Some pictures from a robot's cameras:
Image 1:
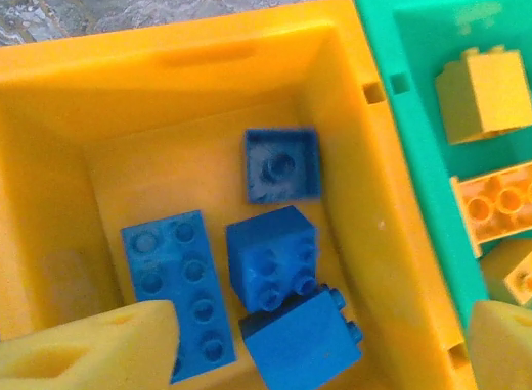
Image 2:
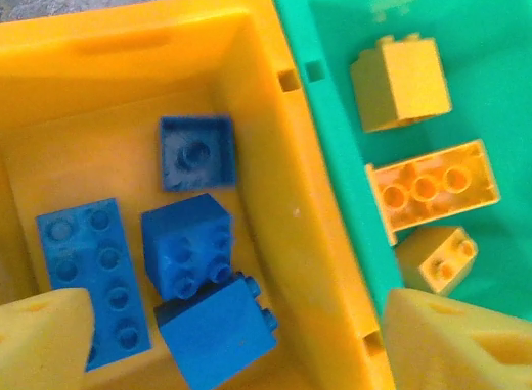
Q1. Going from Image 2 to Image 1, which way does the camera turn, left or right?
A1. left

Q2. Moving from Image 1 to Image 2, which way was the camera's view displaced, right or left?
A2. right

